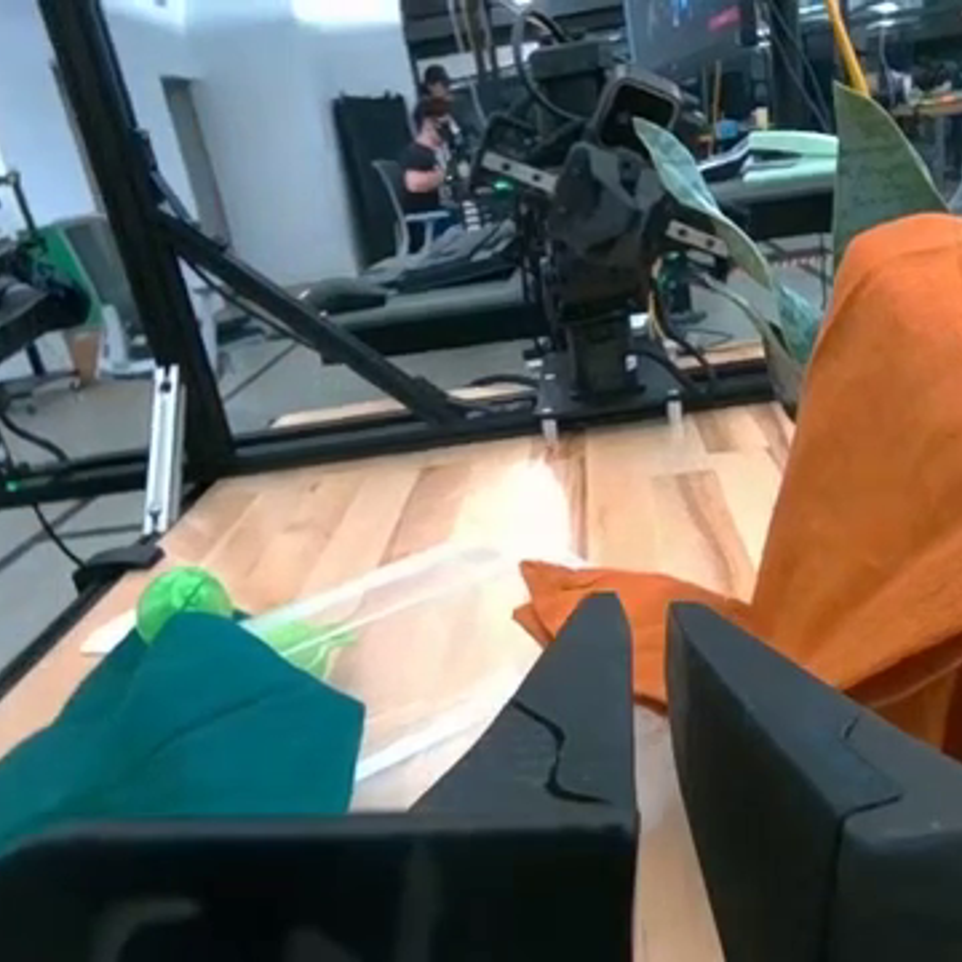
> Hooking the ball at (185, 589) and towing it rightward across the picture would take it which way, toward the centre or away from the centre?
toward the centre
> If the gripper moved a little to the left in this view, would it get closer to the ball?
yes
